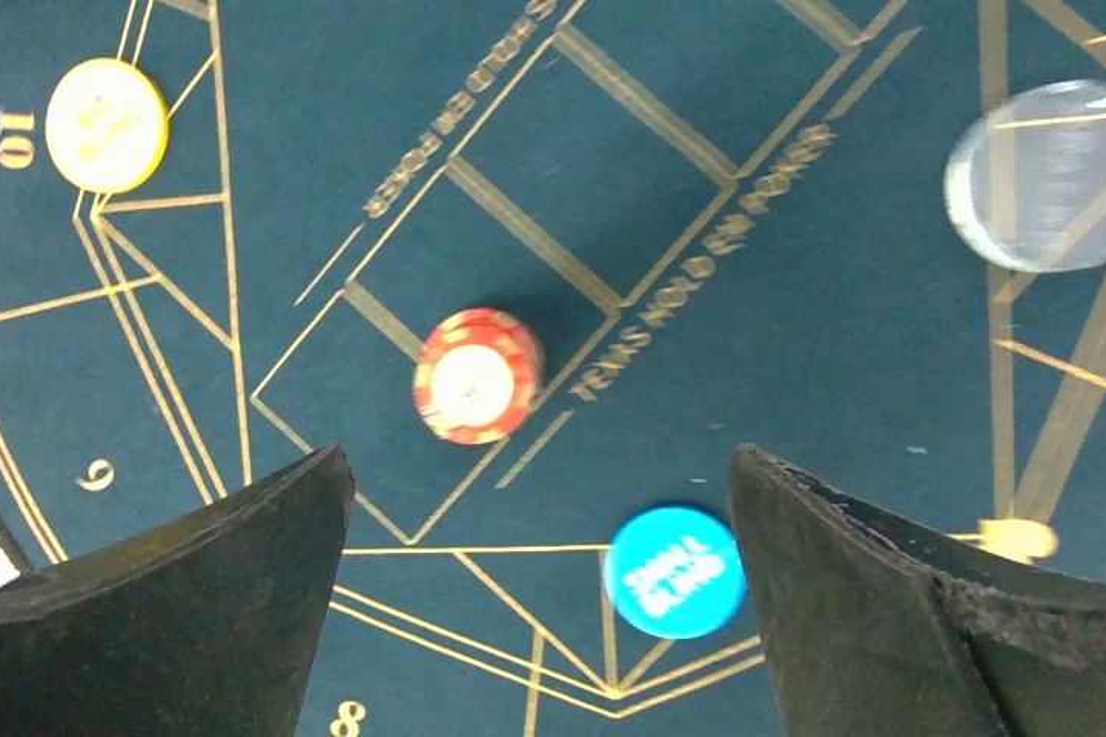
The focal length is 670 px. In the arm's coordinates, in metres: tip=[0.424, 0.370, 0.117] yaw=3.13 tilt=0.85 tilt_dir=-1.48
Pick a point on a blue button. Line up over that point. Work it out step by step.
Blue button: at (672, 568)
Spot straight below the gripper: (573, 415)
Gap right in the picture: about 0.038 m
Gap up in the picture: about -0.058 m
Picture right, in the arm's axes = (cos(yaw), sin(yaw)) = (cos(3.13), sin(3.13)) = (-1.000, 0.012)
Picture up, in the arm's axes = (-sin(yaw), cos(yaw)) = (-0.012, -1.000)
Move = gap right * picture right + gap up * picture up = 0.038 * (-1.000, 0.012) + (-0.058) * (-0.012, -1.000) = (-0.037, 0.058) m
New position = tip + move = (0.424, 0.370) + (-0.037, 0.058) = (0.387, 0.428) m
Length of the move = sqrt((-0.037)^2 + 0.058^2) = 0.069 m
Already lined up (within 0.02 m)? 0.069 >= 0.02, so no
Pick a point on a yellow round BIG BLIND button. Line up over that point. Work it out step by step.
Yellow round BIG BLIND button: at (106, 111)
Spot straight below the gripper: (573, 415)
Gap right in the picture: about -0.188 m
Gap up in the picture: about 0.122 m
Picture right, in the arm's axes = (cos(yaw), sin(yaw)) = (cos(3.13), sin(3.13)) = (-1.000, 0.012)
Picture up, in the arm's axes = (-sin(yaw), cos(yaw)) = (-0.012, -1.000)
Move = gap right * picture right + gap up * picture up = -0.188 * (-1.000, 0.012) + 0.122 * (-0.012, -1.000) = (0.187, -0.124) m
New position = tip + move = (0.424, 0.370) + (0.187, -0.124) = (0.611, 0.246) m
Length of the move = sqrt(0.187^2 + (-0.124)^2) = 0.224 m
Already lined up (within 0.02 m)? 0.224 >= 0.02, so no
